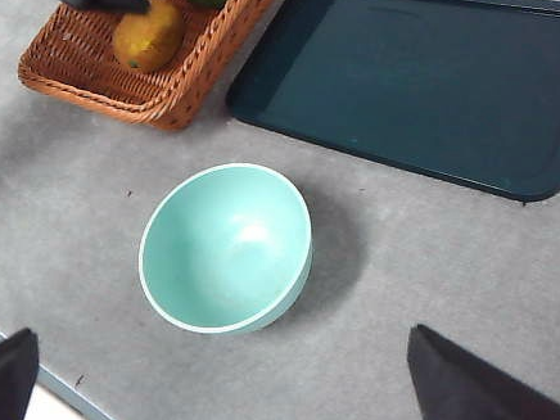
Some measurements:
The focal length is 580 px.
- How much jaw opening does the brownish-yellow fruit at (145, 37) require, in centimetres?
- 7.2 cm
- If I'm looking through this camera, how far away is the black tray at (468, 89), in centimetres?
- 42.1 cm
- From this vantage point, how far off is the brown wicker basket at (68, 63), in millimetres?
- 568 mm
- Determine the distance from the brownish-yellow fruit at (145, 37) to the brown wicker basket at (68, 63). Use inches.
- 3.9 in
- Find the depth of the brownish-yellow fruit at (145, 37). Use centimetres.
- 51.5 cm
